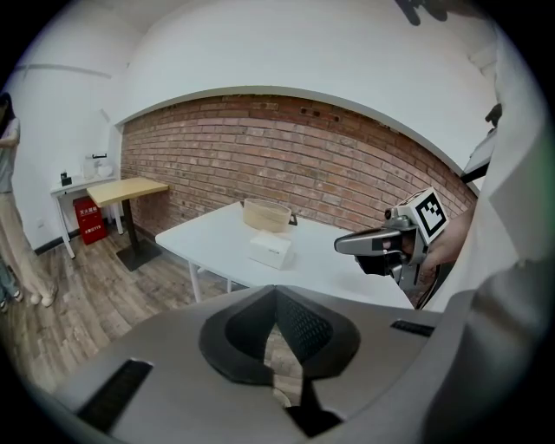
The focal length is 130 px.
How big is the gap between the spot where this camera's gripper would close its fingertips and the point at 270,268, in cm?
22.5

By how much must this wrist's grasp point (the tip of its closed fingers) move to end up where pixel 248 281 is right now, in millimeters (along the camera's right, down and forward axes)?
(-70, 76, 159)

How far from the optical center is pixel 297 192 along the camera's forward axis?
0.785 meters

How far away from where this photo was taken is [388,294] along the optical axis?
0.944ft

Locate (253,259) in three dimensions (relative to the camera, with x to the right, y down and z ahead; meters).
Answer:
(-0.062, 0.100, 0.339)

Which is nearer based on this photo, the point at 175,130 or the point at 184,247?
the point at 184,247

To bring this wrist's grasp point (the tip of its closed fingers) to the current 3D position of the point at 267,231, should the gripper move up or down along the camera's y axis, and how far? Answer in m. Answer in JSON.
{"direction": "up", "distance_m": 0.026}

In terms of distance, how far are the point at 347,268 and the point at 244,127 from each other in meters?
0.940

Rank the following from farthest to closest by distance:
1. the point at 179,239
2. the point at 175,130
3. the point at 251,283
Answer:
the point at 175,130 > the point at 179,239 > the point at 251,283

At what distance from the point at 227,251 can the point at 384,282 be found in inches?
20.20

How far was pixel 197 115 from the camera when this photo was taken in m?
0.738

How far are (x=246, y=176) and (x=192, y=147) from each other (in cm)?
52.3

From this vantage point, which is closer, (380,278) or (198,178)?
(380,278)

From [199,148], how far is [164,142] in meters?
0.480

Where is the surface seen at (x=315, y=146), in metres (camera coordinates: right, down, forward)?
(0.223, -0.440, 0.685)

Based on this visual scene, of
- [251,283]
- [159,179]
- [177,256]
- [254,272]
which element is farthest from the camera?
[177,256]

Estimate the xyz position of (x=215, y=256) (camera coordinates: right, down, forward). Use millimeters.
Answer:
(-161, 89, 319)

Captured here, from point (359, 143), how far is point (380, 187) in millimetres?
297

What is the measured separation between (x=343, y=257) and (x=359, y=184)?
494 millimetres

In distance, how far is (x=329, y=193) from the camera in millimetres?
751

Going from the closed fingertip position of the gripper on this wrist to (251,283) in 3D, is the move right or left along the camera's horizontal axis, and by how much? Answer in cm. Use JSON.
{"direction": "left", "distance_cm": 6.4}

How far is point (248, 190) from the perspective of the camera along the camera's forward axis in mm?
841

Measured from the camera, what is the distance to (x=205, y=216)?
53.0 centimetres

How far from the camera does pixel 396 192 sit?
653 mm

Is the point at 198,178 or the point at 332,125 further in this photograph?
the point at 198,178

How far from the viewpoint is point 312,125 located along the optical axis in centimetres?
64.7

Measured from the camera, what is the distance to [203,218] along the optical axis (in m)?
0.510
